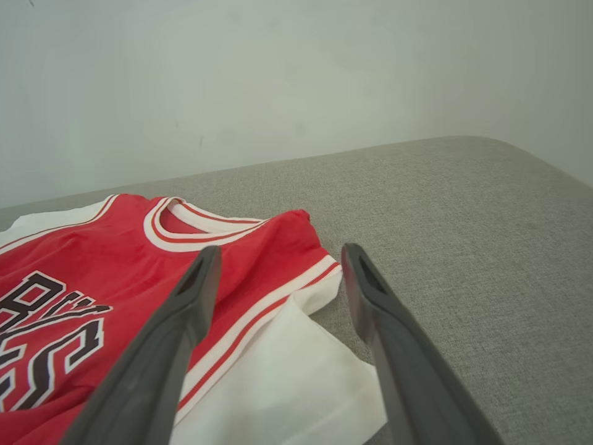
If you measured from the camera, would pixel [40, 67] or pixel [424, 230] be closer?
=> Pixel [424, 230] is closest.
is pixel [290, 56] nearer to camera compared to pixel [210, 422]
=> No
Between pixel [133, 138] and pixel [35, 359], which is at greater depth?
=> Pixel [133, 138] is further away.
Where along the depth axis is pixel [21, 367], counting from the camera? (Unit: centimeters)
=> Depth: 13cm.
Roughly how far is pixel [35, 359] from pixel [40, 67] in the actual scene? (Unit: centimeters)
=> approx 53cm
